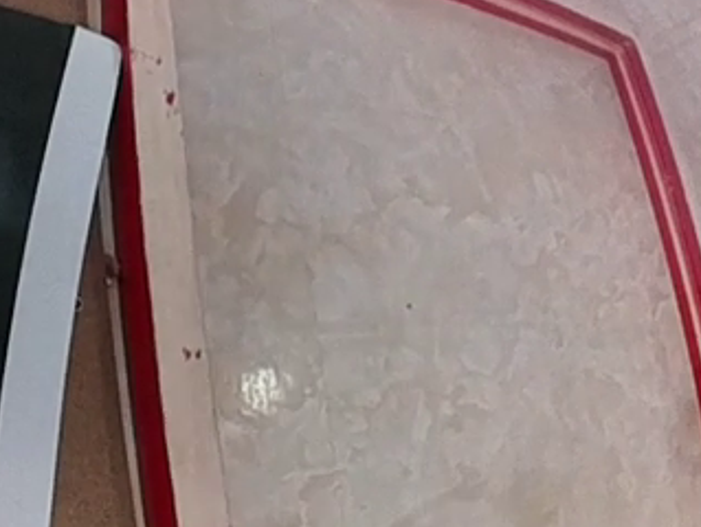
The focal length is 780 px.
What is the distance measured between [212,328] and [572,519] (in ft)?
0.570

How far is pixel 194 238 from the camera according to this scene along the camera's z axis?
0.231 metres

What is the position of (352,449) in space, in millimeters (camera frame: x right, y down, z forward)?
(1, 59, 242)

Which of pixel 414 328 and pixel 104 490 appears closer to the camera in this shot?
pixel 104 490

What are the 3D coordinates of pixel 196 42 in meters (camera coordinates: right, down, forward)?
(-0.052, -0.076, 0.255)

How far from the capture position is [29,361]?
7.27 inches

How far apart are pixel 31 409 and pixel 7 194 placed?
58 millimetres

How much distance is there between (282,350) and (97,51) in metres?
0.109

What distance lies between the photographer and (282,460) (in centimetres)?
22.6

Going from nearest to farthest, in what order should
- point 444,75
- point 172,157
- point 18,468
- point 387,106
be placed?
point 18,468 < point 172,157 < point 387,106 < point 444,75

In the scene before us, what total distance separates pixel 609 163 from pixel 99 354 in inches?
11.85

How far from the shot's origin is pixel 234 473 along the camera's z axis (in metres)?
0.215

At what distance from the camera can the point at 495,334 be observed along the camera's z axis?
0.987ft

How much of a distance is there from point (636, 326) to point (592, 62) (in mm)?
161

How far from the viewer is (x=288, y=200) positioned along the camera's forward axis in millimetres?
258

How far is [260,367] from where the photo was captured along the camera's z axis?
23.1 centimetres

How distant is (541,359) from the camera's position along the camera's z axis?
1.034 feet

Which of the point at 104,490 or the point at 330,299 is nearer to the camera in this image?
the point at 104,490

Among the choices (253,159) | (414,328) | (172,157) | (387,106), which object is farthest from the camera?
(387,106)

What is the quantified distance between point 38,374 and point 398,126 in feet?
0.575

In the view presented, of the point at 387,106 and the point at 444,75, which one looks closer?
the point at 387,106

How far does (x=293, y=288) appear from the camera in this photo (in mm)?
248

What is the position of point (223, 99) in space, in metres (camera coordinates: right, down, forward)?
(-0.042, -0.055, 0.254)
